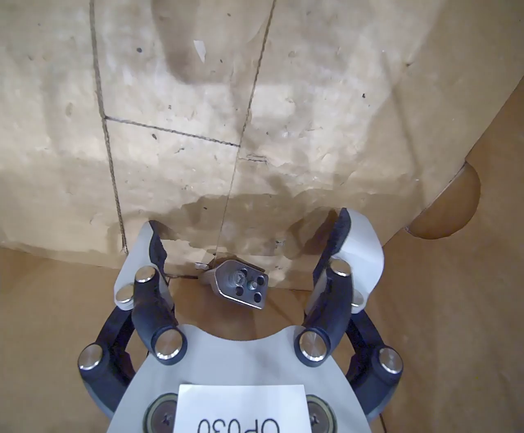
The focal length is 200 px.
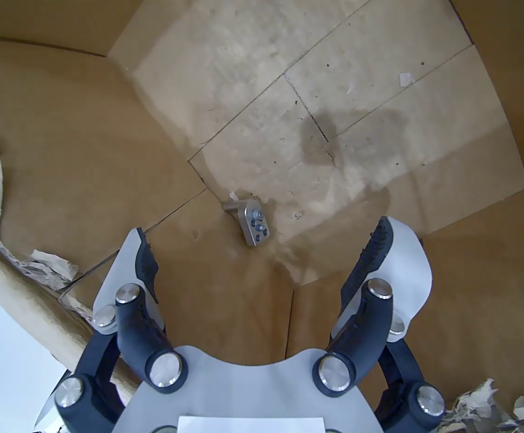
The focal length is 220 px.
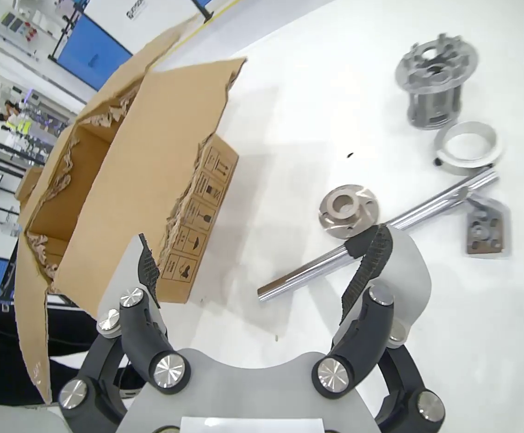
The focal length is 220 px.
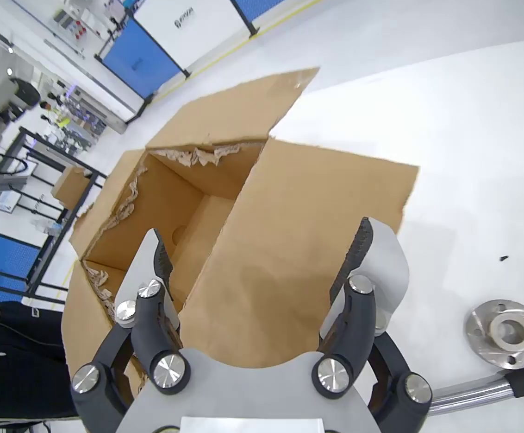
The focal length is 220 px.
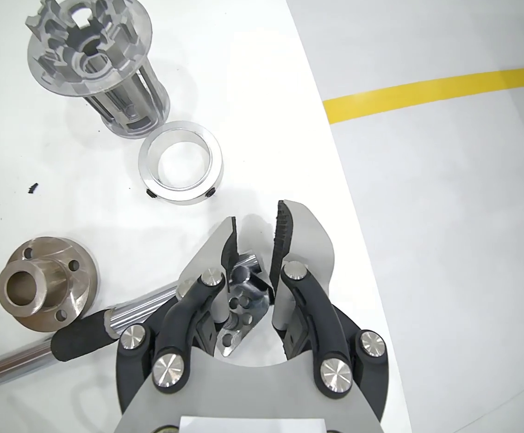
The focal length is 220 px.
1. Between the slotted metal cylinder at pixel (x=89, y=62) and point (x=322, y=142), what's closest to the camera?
the slotted metal cylinder at pixel (x=89, y=62)
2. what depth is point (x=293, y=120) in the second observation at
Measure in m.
0.437 meters
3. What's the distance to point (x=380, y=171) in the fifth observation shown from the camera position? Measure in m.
0.889 meters
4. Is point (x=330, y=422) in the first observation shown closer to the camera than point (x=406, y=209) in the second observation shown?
yes
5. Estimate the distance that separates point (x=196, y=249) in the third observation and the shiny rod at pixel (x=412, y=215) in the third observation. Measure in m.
0.261 meters
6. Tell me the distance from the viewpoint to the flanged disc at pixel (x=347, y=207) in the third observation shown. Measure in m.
0.215 meters
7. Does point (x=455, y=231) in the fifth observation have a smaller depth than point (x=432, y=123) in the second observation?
no
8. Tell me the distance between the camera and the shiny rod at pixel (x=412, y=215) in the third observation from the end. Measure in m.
0.185 meters
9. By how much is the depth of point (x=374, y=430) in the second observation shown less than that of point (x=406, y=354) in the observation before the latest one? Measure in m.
0.137 meters
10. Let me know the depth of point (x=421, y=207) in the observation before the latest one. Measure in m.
0.260 meters
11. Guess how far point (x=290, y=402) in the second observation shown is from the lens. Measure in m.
0.073 meters
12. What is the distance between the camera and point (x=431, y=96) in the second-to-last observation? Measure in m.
0.314 meters
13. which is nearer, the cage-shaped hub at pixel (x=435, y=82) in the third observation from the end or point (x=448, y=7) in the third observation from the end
the cage-shaped hub at pixel (x=435, y=82) in the third observation from the end
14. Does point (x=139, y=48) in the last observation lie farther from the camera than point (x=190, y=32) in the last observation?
no
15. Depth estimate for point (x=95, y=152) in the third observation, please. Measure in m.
0.452 meters
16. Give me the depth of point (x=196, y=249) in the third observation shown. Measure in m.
0.313 meters
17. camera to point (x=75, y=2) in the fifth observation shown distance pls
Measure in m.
0.094 meters
